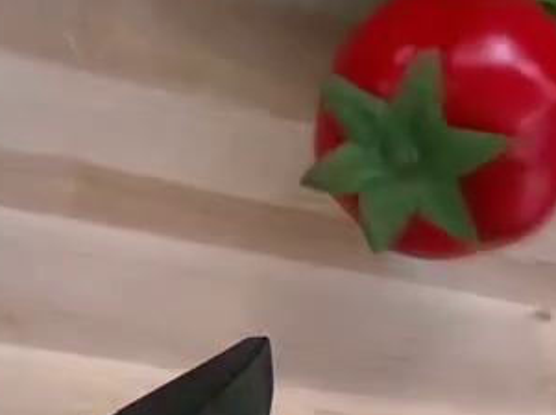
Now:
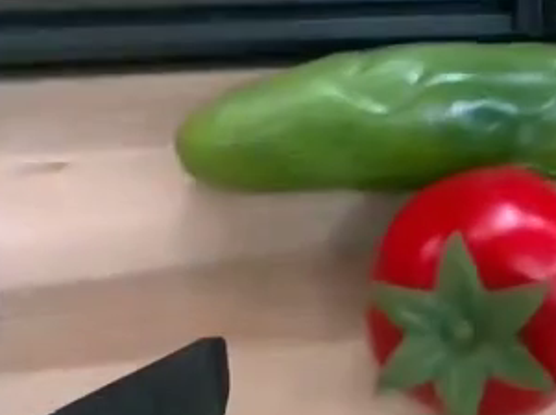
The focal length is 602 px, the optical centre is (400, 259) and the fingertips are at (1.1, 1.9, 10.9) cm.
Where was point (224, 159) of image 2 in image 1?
out of view
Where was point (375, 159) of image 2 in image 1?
out of view
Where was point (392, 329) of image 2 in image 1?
[335, 127]
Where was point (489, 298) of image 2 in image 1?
[444, 132]
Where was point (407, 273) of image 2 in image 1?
[368, 74]
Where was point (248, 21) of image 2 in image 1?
out of view
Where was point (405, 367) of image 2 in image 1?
[337, 172]
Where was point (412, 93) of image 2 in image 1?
out of view
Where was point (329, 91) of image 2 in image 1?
out of view
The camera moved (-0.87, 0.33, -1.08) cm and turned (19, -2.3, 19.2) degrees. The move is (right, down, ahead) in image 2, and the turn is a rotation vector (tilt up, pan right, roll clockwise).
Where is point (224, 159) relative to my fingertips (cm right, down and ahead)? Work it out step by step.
Same point in image 1: out of view, so can't triangulate
Depth by eye: about 17.8 cm
Right of the camera = (x - centre x) * depth / focal length = (224 - 400) * 17.8 / 602 = -5.2 cm
Down from the camera = (y - centre y) * depth / focal length = (159 - 259) * 17.8 / 602 = -3.0 cm
From the fingertips = (right, down, depth) - fingertips = (-5.2, -3.0, 17.8) - (1.1, 1.9, 10.9) = (-6.3, -4.9, 6.9) cm
Would closing now pinch that exact spot? no
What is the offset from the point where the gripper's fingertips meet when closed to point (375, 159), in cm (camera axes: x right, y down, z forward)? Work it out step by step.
Same point in image 1: out of view, so can't triangulate
Depth by eye: about 17.8 cm
Right of the camera = (x - centre x) * depth / focal length = (375 - 400) * 17.8 / 602 = -0.7 cm
Down from the camera = (y - centre y) * depth / focal length = (159 - 259) * 17.8 / 602 = -3.0 cm
From the fingertips = (right, down, depth) - fingertips = (-0.7, -3.0, 17.8) - (1.1, 1.9, 10.9) = (-1.8, -4.9, 6.9) cm
Would closing now pinch that exact spot? no
